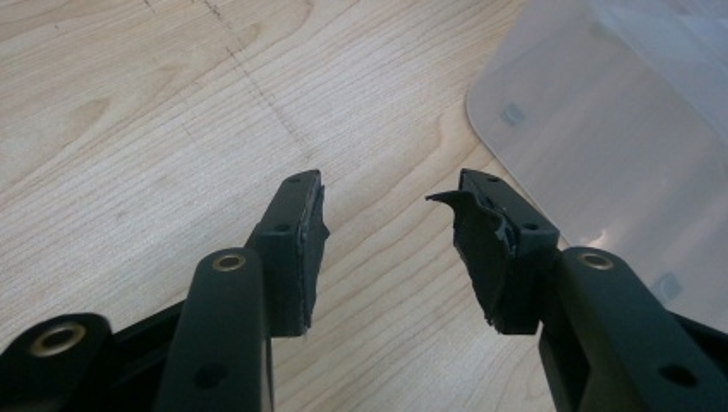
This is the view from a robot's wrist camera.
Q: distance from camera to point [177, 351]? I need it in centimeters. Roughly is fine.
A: 6
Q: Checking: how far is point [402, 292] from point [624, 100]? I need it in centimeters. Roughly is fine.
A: 11
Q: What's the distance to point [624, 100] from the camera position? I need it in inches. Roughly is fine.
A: 5
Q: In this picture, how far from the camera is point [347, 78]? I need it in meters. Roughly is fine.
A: 0.20
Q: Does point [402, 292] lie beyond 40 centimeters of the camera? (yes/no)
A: no
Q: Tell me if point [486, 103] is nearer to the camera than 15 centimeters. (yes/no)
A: no
